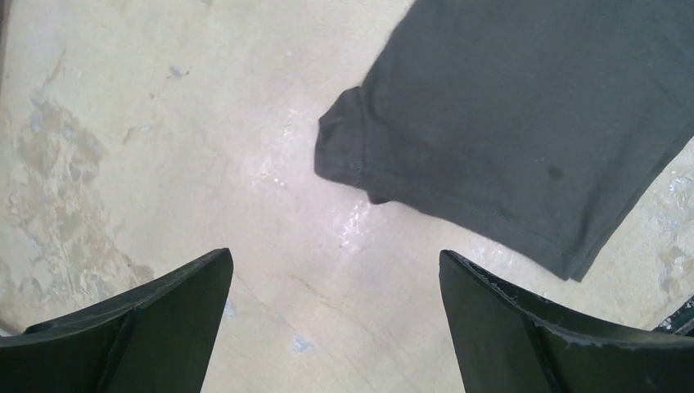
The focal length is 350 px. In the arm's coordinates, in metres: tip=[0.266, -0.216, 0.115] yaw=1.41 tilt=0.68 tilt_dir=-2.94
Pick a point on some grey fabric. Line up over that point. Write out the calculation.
Grey fabric: pixel (511, 126)
Going straight down, the gripper lands at: (379, 204)
Error right in the image ≈ 0.080 m
Error up in the image ≈ 0.055 m
Image right, in the arm's axes = (cos(yaw), sin(yaw)) = (cos(1.41), sin(1.41)) = (0.160, 0.987)
Image up, in the arm's axes = (-sin(yaw), cos(yaw)) = (-0.987, 0.160)
Move = error right × image right + error up × image up = 0.080 × (0.160, 0.987) + 0.055 × (-0.987, 0.160) = (-0.041, 0.088) m
Goal = tip + move = (0.266, -0.216) + (-0.041, 0.088) = (0.225, -0.128) m
Length of the move = √((-0.041)² + 0.088²) = 0.097 m
Lined up before moving (within 0.02 m)? 0.097 ≥ 0.02, so no
